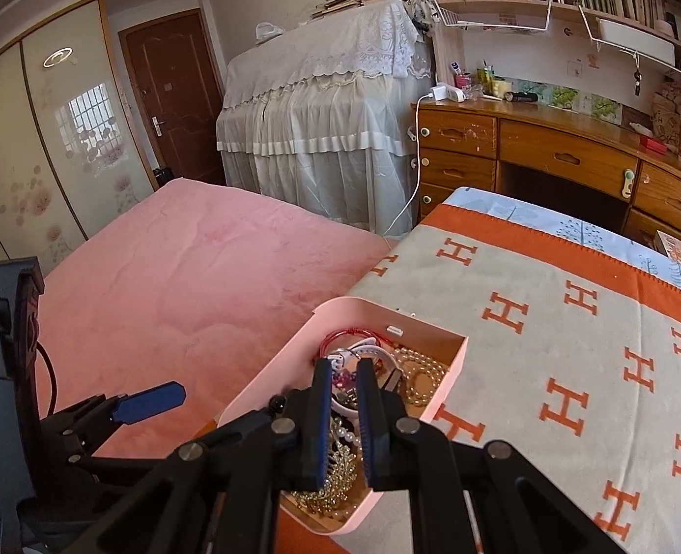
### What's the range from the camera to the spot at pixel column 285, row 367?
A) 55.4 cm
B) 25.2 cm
B)

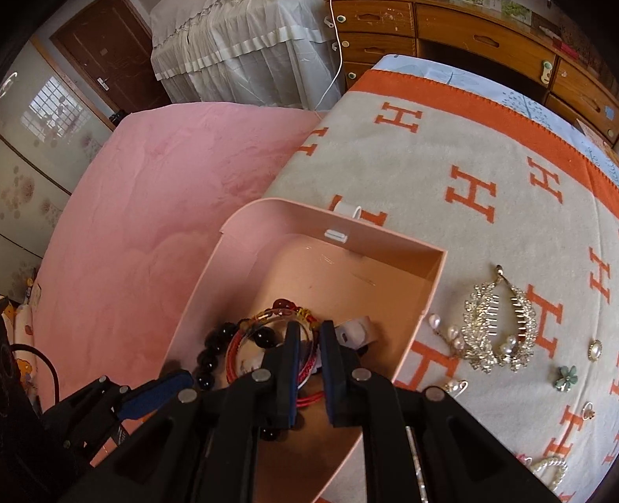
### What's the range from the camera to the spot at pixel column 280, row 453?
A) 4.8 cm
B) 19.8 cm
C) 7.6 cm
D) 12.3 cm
D)

